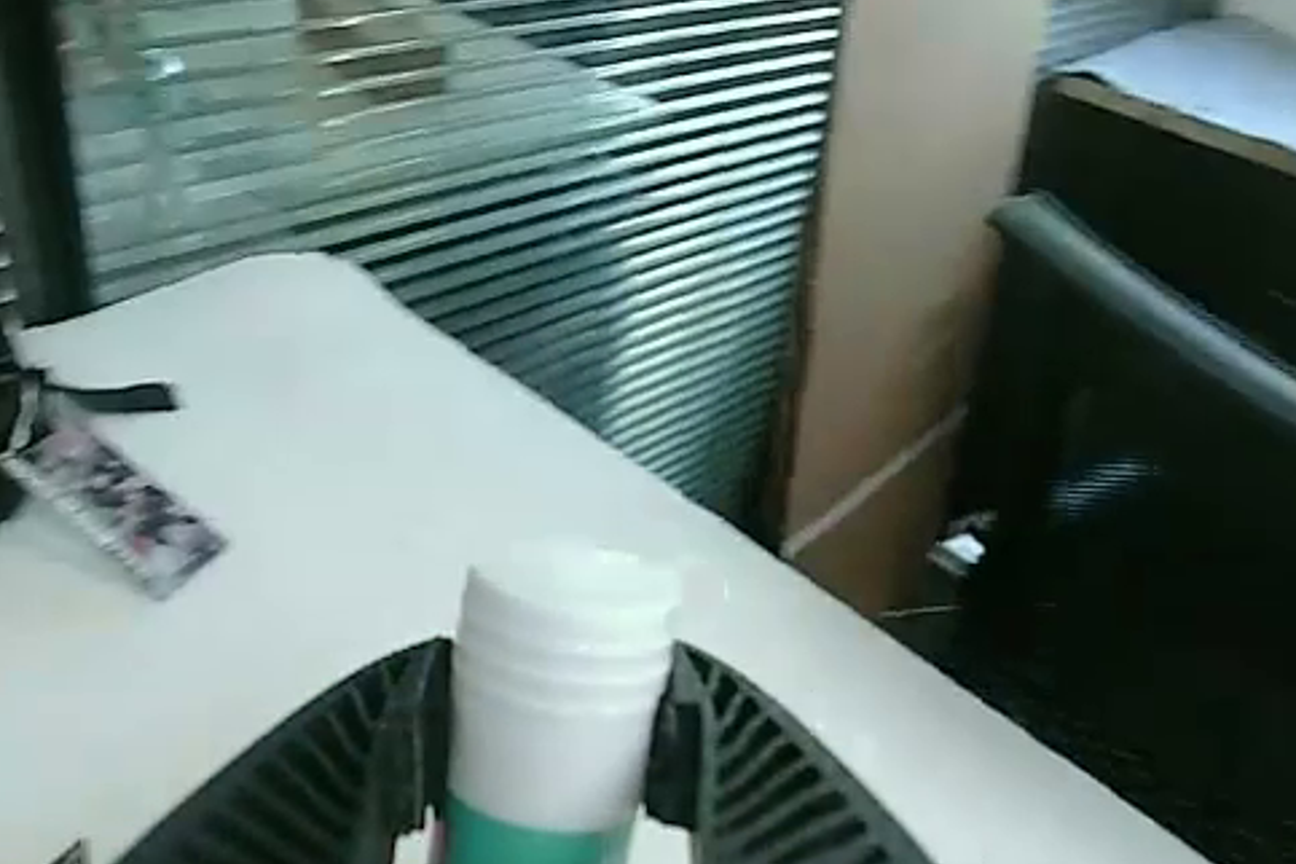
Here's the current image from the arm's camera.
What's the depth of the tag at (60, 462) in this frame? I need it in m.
About 0.564m.
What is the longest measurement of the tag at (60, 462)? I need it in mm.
About 100mm.
